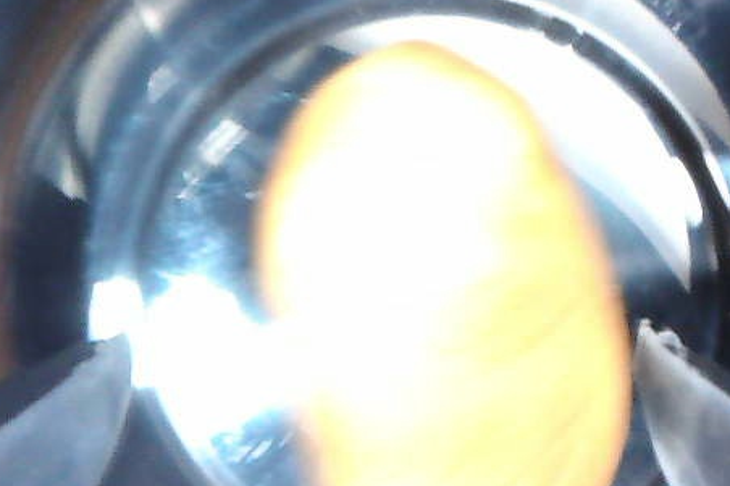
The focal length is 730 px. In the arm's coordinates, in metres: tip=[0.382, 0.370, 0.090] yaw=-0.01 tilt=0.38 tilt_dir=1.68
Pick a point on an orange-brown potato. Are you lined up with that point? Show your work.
Orange-brown potato: at (436, 304)
Spot straight below the gripper: (399, 344)
Error right in the image ≈ 0.006 m
Error up in the image ≈ 0.011 m
Image right, in the arm's axes = (cos(yaw), sin(yaw)) = (cos(-0.01), sin(-0.01)) = (1.000, -0.010)
Image up, in the arm's axes = (-sin(yaw), cos(yaw)) = (0.010, 1.000)
Move = error right × image right + error up × image up = 0.006 × (1.000, -0.010) + 0.011 × (0.010, 1.000) = (0.006, 0.011) m
Goal = tip + move = (0.382, 0.370) + (0.006, 0.011) = (0.388, 0.381) m
Distance to move = √(0.006² + 0.011²) = 0.013 m
Lined up (within 0.02 m)? 0.013 < 0.02, so yes
